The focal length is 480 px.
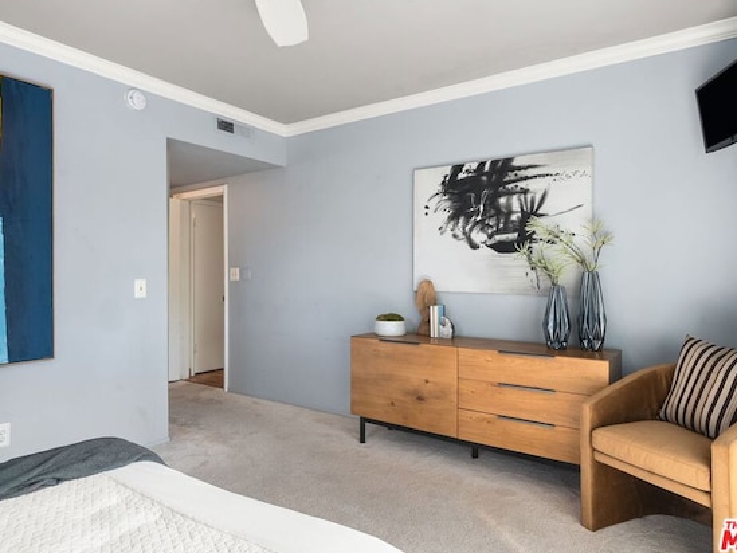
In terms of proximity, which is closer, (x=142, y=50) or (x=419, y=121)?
(x=142, y=50)

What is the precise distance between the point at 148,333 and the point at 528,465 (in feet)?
8.63

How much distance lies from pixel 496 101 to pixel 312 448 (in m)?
2.69

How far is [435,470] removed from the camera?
116 inches

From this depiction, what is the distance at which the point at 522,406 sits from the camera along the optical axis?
2.73 meters

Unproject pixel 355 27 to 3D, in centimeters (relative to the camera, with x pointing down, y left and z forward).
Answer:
(-134, 7, 259)

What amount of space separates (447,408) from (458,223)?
128 centimetres

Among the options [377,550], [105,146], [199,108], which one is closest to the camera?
[377,550]

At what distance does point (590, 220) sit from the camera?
2.97 meters

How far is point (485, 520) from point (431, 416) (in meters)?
0.80

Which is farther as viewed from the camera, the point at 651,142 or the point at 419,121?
the point at 419,121

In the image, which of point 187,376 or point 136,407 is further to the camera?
point 187,376

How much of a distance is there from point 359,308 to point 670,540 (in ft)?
8.07

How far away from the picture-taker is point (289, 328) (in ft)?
14.3

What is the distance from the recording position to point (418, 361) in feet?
10.3

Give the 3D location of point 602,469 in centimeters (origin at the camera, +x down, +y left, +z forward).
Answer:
(90, -109, 227)

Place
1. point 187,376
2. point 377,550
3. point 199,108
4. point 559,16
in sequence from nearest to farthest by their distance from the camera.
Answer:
1. point 377,550
2. point 559,16
3. point 199,108
4. point 187,376

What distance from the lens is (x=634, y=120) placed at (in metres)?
2.85

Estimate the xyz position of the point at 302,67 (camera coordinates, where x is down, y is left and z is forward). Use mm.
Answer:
(-1344, 426, 3096)

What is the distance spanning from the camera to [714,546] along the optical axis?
173 centimetres

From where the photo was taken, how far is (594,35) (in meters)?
2.73

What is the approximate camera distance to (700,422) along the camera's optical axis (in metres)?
2.16

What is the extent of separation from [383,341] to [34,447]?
84.5 inches
